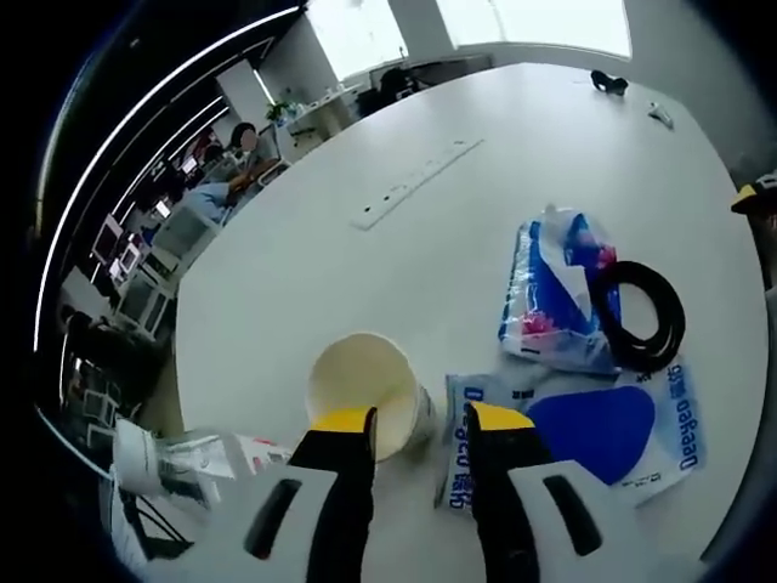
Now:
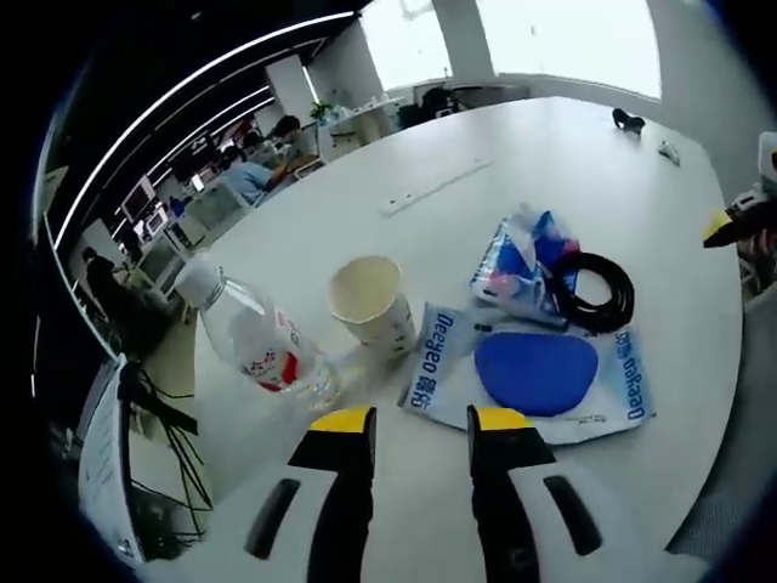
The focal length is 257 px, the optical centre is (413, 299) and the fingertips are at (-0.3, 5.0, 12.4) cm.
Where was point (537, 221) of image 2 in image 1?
[569, 228]
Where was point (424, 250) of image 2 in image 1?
[421, 278]
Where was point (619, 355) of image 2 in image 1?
[672, 394]
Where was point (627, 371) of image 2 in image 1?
[680, 414]
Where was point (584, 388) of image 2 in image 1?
[641, 445]
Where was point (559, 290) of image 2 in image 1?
[609, 328]
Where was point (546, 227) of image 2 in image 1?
[579, 233]
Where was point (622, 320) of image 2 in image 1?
[673, 349]
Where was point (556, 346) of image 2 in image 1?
[609, 402]
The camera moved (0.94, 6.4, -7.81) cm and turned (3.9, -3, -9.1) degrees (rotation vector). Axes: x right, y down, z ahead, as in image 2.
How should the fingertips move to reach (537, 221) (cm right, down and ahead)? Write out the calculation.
Match in image 1: (569, 228)
Lens distortion: too large to triangulate
Depth ≈ 26.1 cm
Right of the camera ≈ 14.2 cm
Down from the camera ≈ -8.9 cm
Offset = (right, down, depth) - fingertips = (14.2, -8.9, 26.1) - (-0.3, 5.0, 12.4) = (14.5, -13.9, 13.7) cm
Between the fingers? no
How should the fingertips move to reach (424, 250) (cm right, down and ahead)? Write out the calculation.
Match in image 1: (421, 278)
Lens distortion: small
Corrected for the turn = (421, 278) rotated by (-3.9, 3, 9.1) degrees = (436, 298)
Disparity in y = 298 - 250 = 48 px
Pixels from centre = 298 - 299 = -1 px
Depth = (focal length * move down - pixels from centre * move ahead) / disparity = (257 * 6.4 - (-1) * (-7.81)) / 48 = (1644.8 - 7.81) / 48 = 1636.99 / 48 = 34.1 cm
Right of the camera = (x - centre x) * depth / focal length = (424 - 413) * 34.1 / 257 = 1.5 cm
Down from the camera = (y - centre y) * depth / focal length = (250 - 299) * 34.1 / 257 = -6.5 cm
Offset = (right, down, depth) - fingertips = (1.5, -6.5, 34.1) - (-0.3, 5.0, 12.4) = (1.8, -11.5, 21.7) cm
Between the fingers? no
